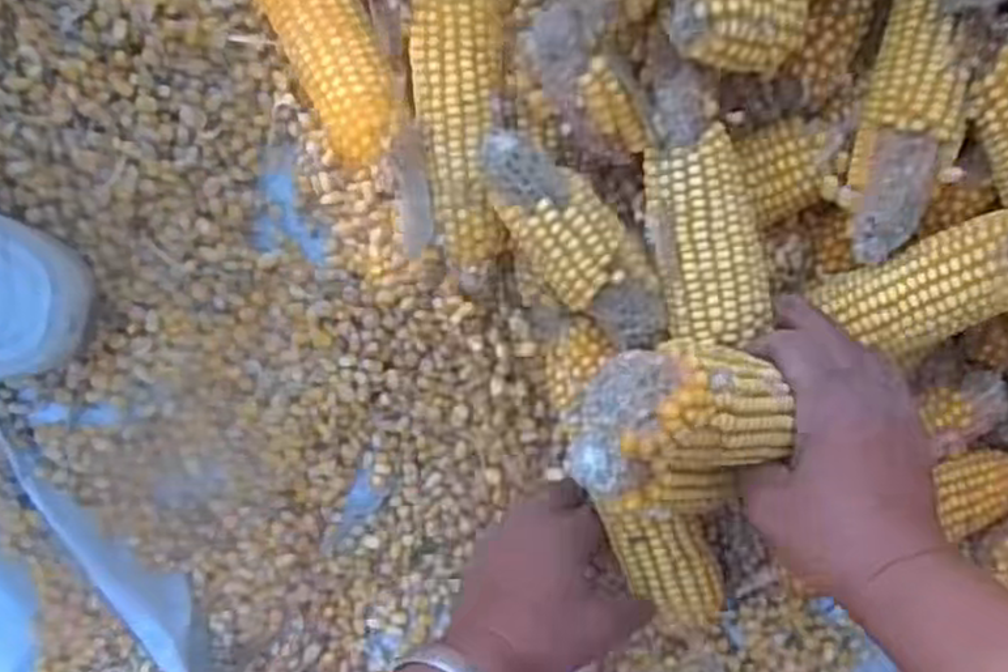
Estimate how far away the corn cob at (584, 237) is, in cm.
45.0
